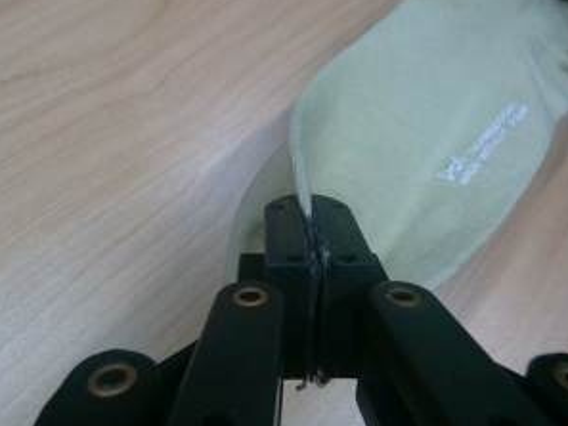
Looking through the camera, pixel (192, 191) is about 176 mm away.
The camera is separated from pixel (419, 335) by 64 mm.
Weighing pixel (23, 413) against pixel (102, 86) for camera distance, the nearer is pixel (23, 413).
The z-distance from the camera to pixel (167, 33) is 215 mm.
From where the picture was taken, pixel (542, 251) is about 191 mm away.
